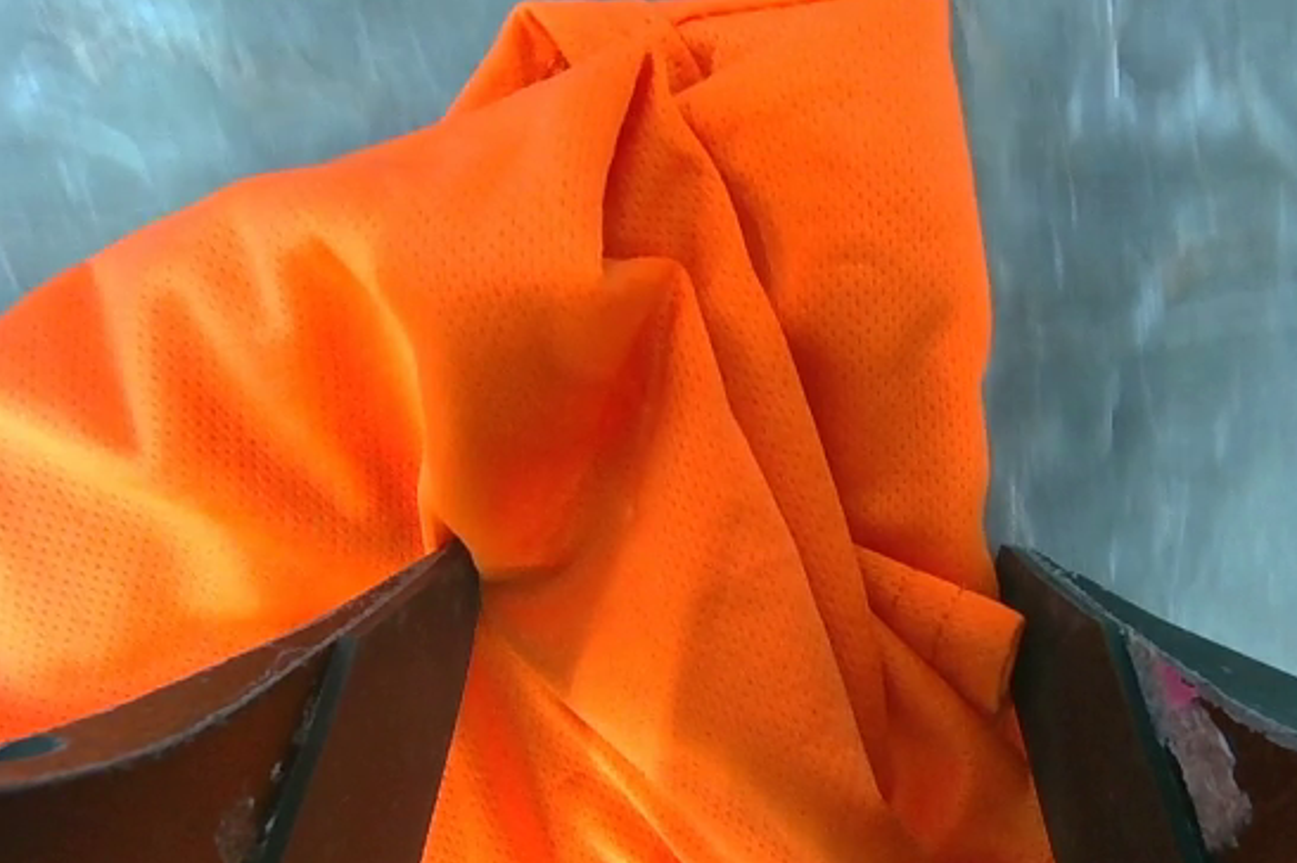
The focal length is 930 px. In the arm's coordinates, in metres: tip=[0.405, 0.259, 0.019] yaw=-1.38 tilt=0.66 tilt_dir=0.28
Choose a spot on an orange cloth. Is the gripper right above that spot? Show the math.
Orange cloth: at (636, 330)
Going straight down, the gripper lands at: (732, 570)
Offset right in the image ≈ -0.011 m
Offset up in the image ≈ 0.040 m
Image right, in the arm's axes = (cos(yaw), sin(yaw)) = (cos(-1.38), sin(-1.38)) = (0.190, -0.982)
Image up, in the arm's axes = (-sin(yaw), cos(yaw)) = (0.982, 0.190)
Move = offset right × image right + offset up × image up = -0.011 × (0.190, -0.982) + 0.040 × (0.982, 0.190) = (0.037, 0.018) m
New position = tip + move = (0.405, 0.259) + (0.037, 0.018) = (0.442, 0.277) m
Distance to move = √(0.037² + 0.018²) = 0.041 m
Lined up (within 0.02 m)? 0.041 ≥ 0.02, so no
